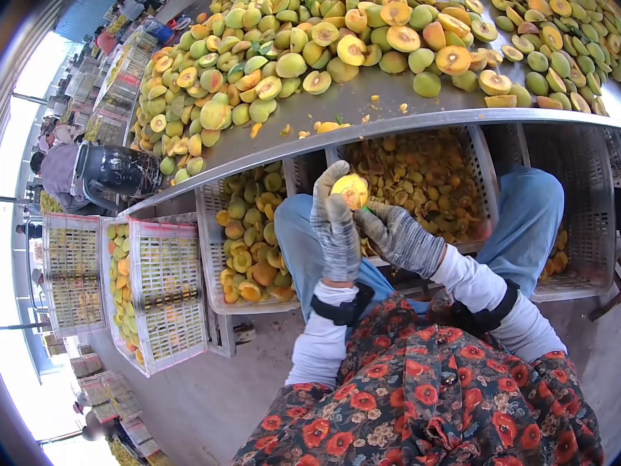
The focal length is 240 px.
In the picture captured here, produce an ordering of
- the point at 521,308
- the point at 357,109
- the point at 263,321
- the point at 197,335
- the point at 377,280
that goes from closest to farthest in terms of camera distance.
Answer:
the point at 521,308 < the point at 357,109 < the point at 377,280 < the point at 197,335 < the point at 263,321

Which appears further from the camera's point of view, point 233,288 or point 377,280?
point 233,288

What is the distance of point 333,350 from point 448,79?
1.608 ft

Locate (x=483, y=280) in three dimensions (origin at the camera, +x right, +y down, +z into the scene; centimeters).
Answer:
(19.7, 5.6, 21.7)

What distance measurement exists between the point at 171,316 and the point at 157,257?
20.1 centimetres

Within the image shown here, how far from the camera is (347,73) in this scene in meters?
0.375

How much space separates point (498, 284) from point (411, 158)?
0.388 meters

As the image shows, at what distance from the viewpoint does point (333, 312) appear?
30.3cm

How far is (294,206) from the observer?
43.8 centimetres

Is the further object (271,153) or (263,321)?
(263,321)

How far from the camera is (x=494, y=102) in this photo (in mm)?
247

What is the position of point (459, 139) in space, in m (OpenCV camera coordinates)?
(0.379, -0.240, 0.489)

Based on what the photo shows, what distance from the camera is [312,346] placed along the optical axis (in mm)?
300

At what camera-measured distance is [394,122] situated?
0.994 ft

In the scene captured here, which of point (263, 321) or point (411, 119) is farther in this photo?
point (263, 321)

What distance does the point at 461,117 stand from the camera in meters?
0.265

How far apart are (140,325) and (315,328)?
1.969 ft

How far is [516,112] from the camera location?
22.4 centimetres

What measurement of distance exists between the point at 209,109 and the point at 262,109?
130mm

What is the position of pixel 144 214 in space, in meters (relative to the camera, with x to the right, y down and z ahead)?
(-1.068, -0.113, 1.258)

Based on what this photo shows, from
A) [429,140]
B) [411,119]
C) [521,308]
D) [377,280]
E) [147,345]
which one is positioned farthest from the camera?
[147,345]

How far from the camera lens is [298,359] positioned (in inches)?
12.14

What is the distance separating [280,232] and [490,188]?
439mm
